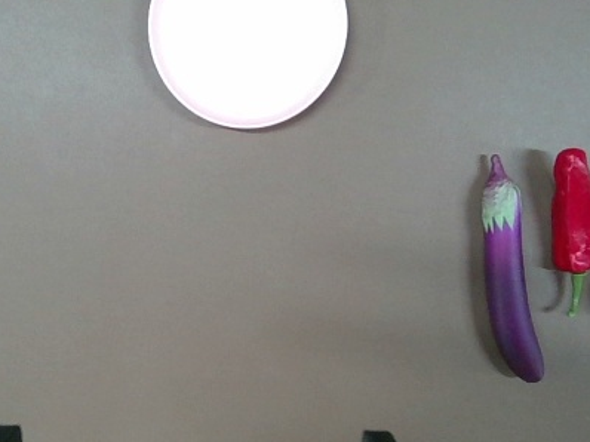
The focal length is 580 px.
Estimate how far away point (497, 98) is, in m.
0.599
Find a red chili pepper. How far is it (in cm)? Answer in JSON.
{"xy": [574, 196], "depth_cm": 57.9}
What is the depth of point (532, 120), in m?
0.602
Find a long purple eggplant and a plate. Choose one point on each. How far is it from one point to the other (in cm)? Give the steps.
Long purple eggplant: at (509, 307), depth ≈ 60.5 cm
Plate: at (248, 18), depth ≈ 58.4 cm
Difference across the image ≈ 40.6 cm
Depth difference = 60.5 - 58.4 = 2.1 cm
Distance = sqrt(difference across the image^2 + depth difference^2) = sqrt(40.6^2 + 2.1^2) = 40.7 cm
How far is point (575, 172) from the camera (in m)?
0.570
